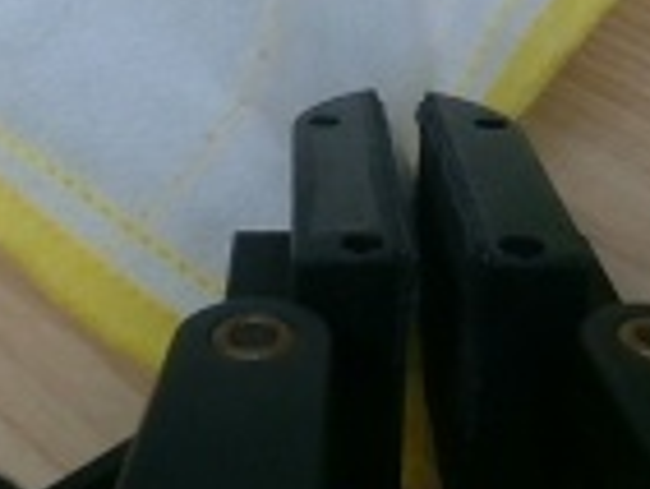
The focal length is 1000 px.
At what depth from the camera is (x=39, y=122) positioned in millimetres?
110

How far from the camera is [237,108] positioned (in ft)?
0.359

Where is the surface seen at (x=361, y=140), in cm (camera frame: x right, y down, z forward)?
(0.3, -1.0, 9.2)

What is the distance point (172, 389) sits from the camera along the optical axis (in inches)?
2.65

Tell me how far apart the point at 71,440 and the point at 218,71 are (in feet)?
0.142

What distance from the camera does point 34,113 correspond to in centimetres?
11.1

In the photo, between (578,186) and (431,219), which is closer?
(431,219)

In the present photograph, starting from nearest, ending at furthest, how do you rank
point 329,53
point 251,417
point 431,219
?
point 251,417 → point 431,219 → point 329,53

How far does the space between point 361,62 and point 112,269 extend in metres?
0.036

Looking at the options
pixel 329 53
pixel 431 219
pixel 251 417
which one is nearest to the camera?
pixel 251 417

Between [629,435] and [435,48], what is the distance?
0.194 ft

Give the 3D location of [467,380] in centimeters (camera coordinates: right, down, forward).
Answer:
(1.1, 1.0, 7.8)

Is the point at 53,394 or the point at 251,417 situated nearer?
the point at 251,417

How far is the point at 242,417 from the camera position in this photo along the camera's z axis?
6.5 cm

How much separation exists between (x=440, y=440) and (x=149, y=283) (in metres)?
0.032

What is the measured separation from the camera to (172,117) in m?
0.109

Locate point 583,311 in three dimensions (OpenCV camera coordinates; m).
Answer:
(0.019, 0.005, 0.076)

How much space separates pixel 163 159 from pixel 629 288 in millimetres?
55

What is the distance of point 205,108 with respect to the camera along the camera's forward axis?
0.110 m

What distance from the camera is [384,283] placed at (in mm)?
76

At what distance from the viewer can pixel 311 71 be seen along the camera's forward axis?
111 millimetres
